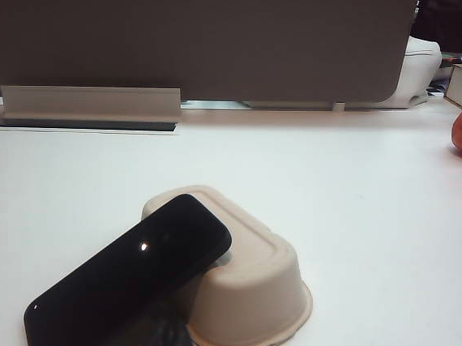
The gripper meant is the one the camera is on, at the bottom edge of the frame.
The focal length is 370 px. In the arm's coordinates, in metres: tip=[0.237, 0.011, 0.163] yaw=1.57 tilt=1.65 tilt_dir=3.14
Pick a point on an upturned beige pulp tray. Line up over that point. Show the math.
Upturned beige pulp tray: at (255, 300)
Going straight down, the gripper lands: below the image
Error right in the image ≈ 0.042 m
Error up in the image ≈ 0.132 m
Image right, in the arm's axes = (cos(yaw), sin(yaw)) = (cos(1.57), sin(1.57)) = (0.001, 1.000)
Image up, in the arm's axes = (-sin(yaw), cos(yaw)) = (-1.000, 0.001)
Move = error right × image right + error up × image up = 0.042 × (0.001, 1.000) + 0.132 × (-1.000, 0.001) = (-0.132, 0.042) m
New position = tip + move = (0.237, 0.011) + (-0.132, 0.042) = (0.105, 0.053) m
Distance to move = √((-0.132)² + 0.042²) = 0.139 m
Lined up to begin with (within 0.02 m)? 0.139 ≥ 0.02, so no
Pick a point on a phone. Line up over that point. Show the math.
Phone: at (125, 288)
Going straight down, the gripper lands: below the image
Error right in the image ≈ -0.053 m
Error up in the image ≈ 0.140 m
Image right, in the arm's axes = (cos(yaw), sin(yaw)) = (cos(1.57), sin(1.57)) = (0.001, 1.000)
Image up, in the arm's axes = (-sin(yaw), cos(yaw)) = (-1.000, 0.001)
Move = error right × image right + error up × image up = -0.053 × (0.001, 1.000) + 0.140 × (-1.000, 0.001) = (-0.140, -0.053) m
New position = tip + move = (0.237, 0.011) + (-0.140, -0.053) = (0.097, -0.042) m
Distance to move = √((-0.140)² + (-0.053)²) = 0.150 m
Lined up to begin with (within 0.02 m)? 0.150 ≥ 0.02, so no
